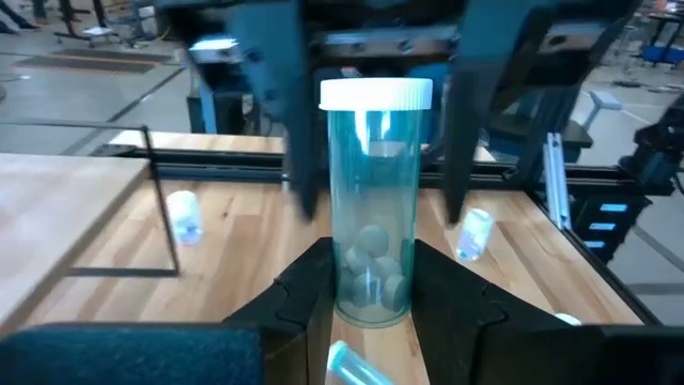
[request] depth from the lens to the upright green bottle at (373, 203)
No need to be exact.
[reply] Looks like 8 centimeters.
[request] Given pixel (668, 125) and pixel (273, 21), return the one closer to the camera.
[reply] Pixel (273, 21), by the look of it.
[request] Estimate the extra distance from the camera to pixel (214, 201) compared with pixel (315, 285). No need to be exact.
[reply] 45 centimeters behind.
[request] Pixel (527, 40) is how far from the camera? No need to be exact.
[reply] Roughly 15 centimeters from the viewpoint.
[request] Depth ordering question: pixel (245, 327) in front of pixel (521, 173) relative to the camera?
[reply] yes
